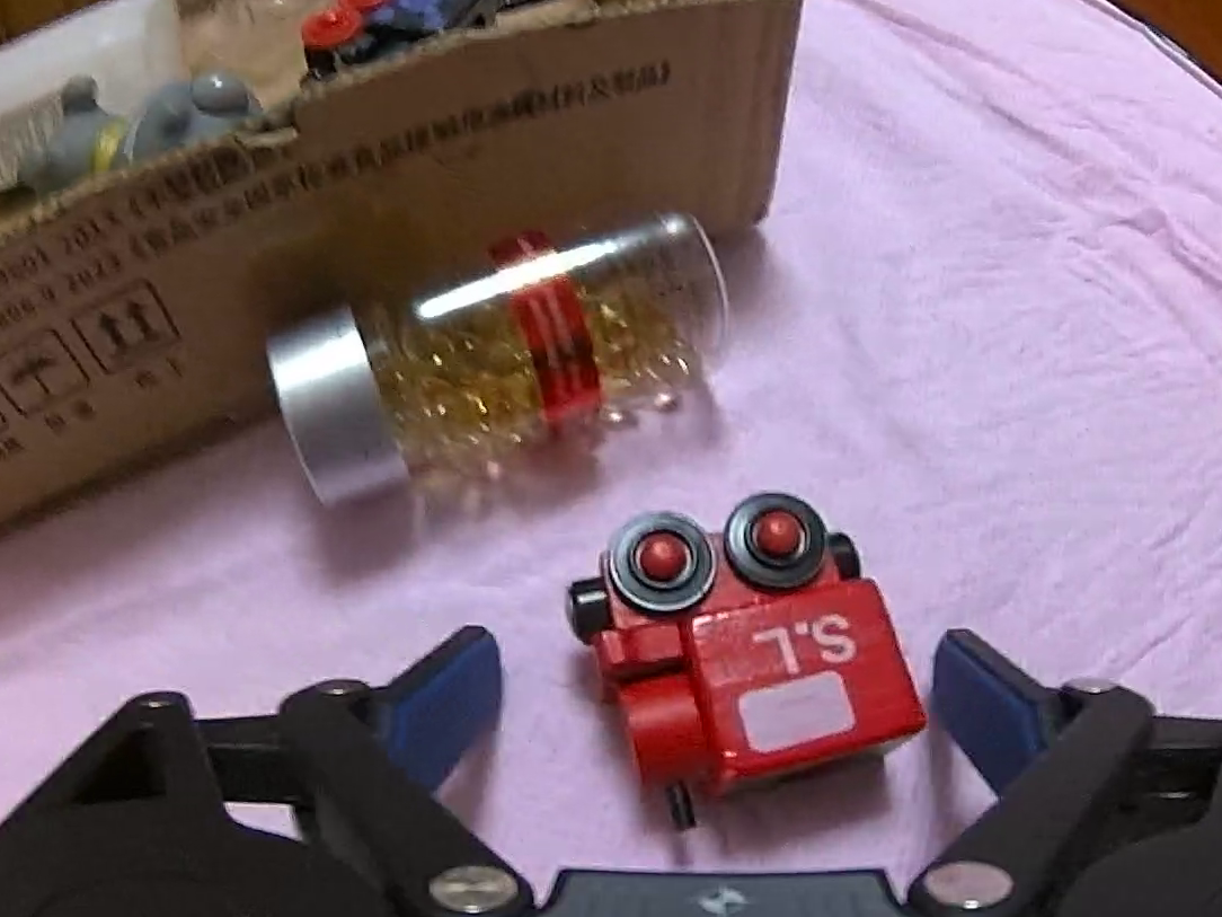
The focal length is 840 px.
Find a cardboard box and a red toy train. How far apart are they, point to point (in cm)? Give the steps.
Cardboard box: pixel (26, 359), depth ~ 12.6 cm
Red toy train: pixel (745, 649), depth ~ 13.3 cm
Difference in the image plane ~ 15.3 cm
Depth difference = 13.3 - 12.6 = 0.7 cm
Distance = sqrt(difference in the image plane**2 + depth difference**2) = sqrt(15.3**2 + 0.7**2) = 15.3 cm
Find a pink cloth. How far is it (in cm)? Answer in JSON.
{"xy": [1041, 302], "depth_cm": 22.6}
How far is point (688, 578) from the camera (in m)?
0.139
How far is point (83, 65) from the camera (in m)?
0.176
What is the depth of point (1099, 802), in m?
0.073
